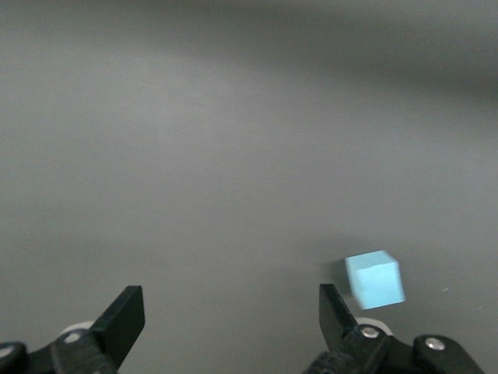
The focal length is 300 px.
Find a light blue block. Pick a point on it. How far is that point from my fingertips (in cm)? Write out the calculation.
Where the fingertips would meet: pixel (232, 304), depth ≈ 16.4 cm
Light blue block: pixel (374, 276), depth ≈ 43.5 cm
Ahead = object depth - fingertip depth = 43.5 - 16.4 = 27.1 cm
Right of the fingertips ≈ 18.9 cm
Down from the fingertips ≈ 6.2 cm
Total distance = sqrt(ahead^2 + right^2 + down^2) = sqrt(27.1^2 + 18.9^2 + 6.2^2) = 33.6 cm
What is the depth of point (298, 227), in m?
0.49
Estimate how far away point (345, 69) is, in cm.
46.3
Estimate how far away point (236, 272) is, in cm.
50.3
